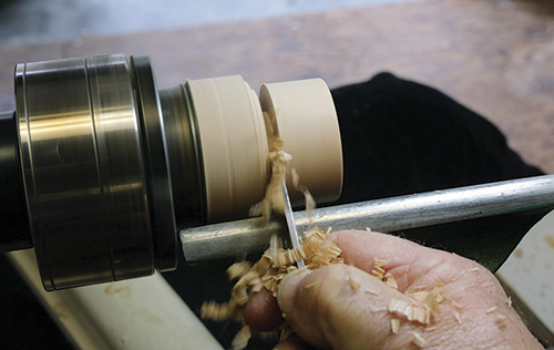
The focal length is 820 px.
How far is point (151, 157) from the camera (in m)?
0.35
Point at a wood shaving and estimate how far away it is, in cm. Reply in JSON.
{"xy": [409, 311], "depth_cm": 33.7}
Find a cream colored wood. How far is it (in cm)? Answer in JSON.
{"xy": [231, 145], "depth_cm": 37.4}
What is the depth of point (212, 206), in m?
0.38
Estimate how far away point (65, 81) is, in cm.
34.7
